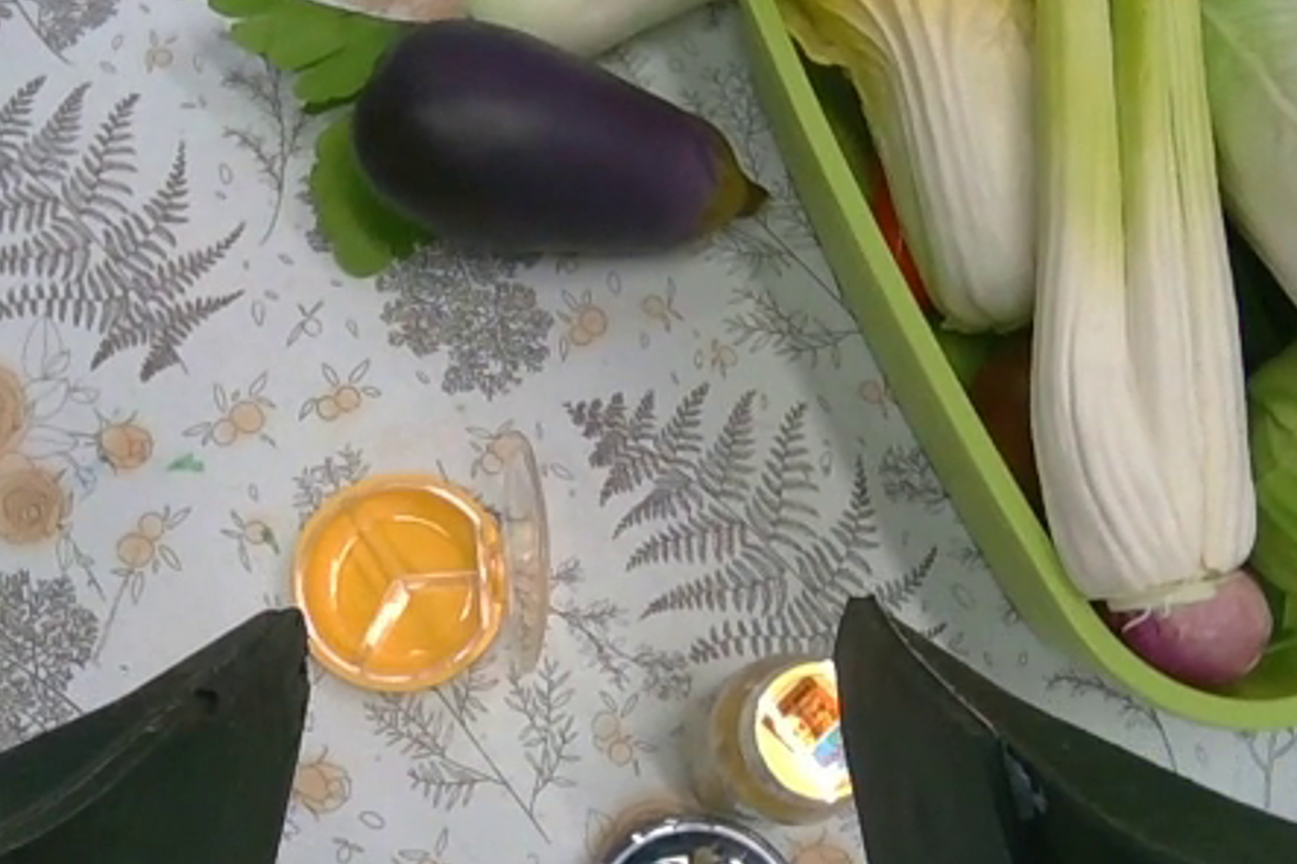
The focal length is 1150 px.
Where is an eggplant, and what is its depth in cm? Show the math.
Location: (502, 139)
Opposite edges: (366, 87), (703, 235)
Apparent span = √((703 − 366)² + (235 − 87)²) = 368 px
True span ≈ 12.8 cm
Distance from the camera = focal length × true span / apparent span = 1150 × 12.8 / 368 = 40.0 cm
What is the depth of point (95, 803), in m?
0.085
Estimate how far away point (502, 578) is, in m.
0.395
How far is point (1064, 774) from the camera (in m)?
0.089
